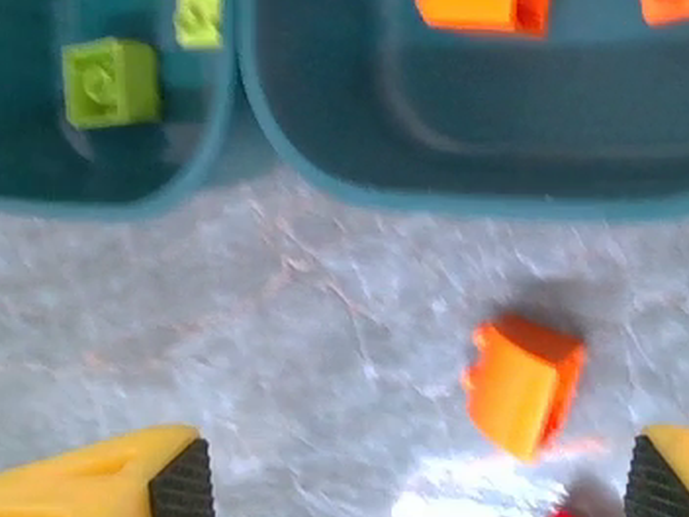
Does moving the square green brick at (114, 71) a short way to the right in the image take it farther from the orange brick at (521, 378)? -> no
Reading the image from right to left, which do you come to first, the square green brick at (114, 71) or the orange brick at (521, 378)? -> the orange brick
